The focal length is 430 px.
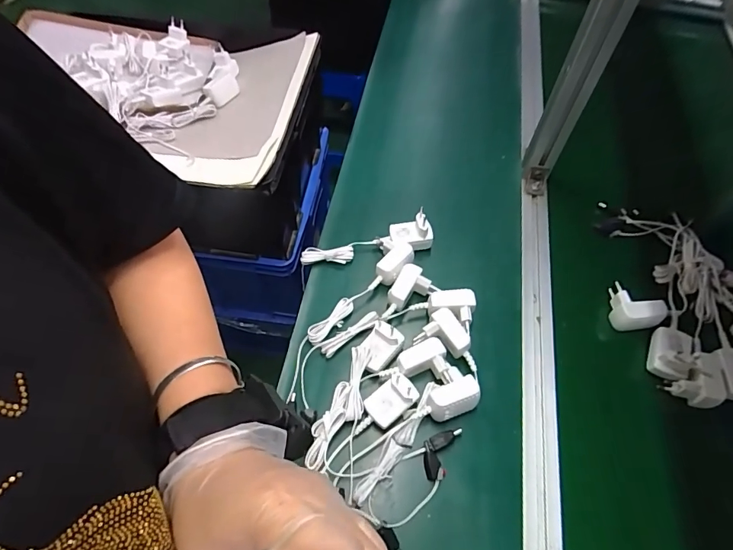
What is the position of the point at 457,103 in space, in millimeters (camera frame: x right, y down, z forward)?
(185, -350, 874)

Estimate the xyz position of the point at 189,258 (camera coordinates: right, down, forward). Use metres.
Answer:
(-0.143, -0.013, 0.346)

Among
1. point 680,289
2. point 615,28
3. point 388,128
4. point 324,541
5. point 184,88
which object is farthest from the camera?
point 388,128

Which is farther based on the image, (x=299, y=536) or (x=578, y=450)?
(x=578, y=450)

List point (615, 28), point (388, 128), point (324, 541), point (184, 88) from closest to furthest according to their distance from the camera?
1. point (324, 541)
2. point (615, 28)
3. point (184, 88)
4. point (388, 128)

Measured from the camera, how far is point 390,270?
589mm

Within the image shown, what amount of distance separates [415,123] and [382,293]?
1.522ft

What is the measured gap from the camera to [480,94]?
843mm

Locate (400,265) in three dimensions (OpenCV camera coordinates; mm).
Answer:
(47, -13, 591)

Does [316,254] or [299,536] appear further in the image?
[316,254]

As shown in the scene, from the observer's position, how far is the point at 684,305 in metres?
0.585

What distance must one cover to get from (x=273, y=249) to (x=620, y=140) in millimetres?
1172

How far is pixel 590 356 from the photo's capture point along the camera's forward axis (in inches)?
24.71

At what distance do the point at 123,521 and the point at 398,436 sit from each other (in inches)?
13.18

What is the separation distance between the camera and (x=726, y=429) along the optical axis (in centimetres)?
54.8

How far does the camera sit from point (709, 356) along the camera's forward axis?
0.533m

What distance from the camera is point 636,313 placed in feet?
1.828

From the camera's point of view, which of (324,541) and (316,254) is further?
(316,254)

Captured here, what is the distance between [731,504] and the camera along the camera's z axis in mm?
523

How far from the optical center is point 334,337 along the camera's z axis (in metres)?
0.550

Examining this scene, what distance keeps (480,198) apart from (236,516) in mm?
708

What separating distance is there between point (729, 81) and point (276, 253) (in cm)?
122.9

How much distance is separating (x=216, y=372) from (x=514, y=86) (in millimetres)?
775
